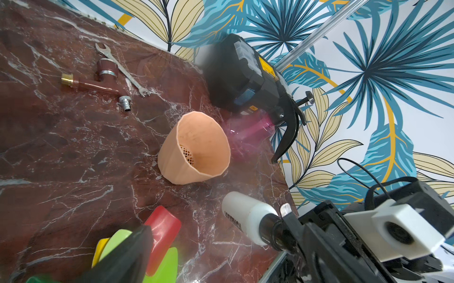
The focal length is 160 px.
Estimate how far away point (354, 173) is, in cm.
65.1
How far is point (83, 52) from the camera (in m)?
0.35
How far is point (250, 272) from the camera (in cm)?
42.7
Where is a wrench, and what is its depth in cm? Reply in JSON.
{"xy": [144, 91], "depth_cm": 41.3}
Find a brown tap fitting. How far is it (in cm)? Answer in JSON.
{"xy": [107, 85], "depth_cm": 33.4}
